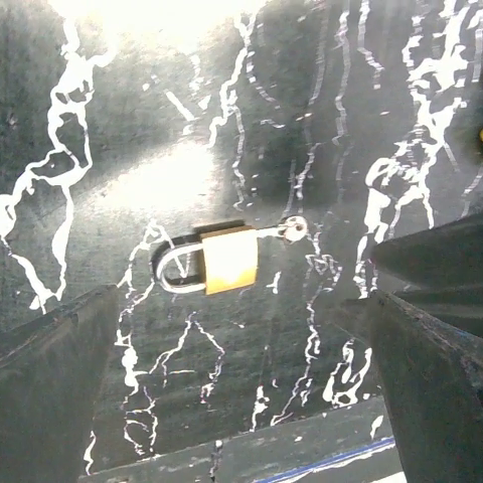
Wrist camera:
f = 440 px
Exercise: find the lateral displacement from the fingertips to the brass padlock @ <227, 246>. Left by 0.009 m.
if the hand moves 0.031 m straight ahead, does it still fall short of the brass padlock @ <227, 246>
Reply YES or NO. YES.
